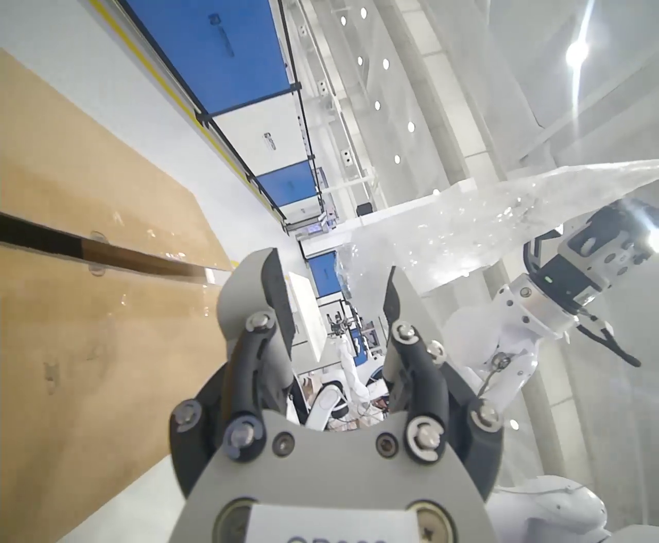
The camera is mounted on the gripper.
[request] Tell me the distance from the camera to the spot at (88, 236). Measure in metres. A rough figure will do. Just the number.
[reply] 0.1
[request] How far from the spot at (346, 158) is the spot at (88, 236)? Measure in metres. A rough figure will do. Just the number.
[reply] 6.7
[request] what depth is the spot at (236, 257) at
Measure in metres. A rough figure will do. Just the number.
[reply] 2.7
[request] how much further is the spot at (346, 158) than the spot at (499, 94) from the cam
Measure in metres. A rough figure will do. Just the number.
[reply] 2.2
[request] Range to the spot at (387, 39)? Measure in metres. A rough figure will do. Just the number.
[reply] 4.9
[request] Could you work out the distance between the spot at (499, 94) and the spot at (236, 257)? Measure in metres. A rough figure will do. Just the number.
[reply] 5.0
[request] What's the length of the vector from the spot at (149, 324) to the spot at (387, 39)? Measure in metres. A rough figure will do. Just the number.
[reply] 7.0
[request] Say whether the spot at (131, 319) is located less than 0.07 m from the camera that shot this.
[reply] no
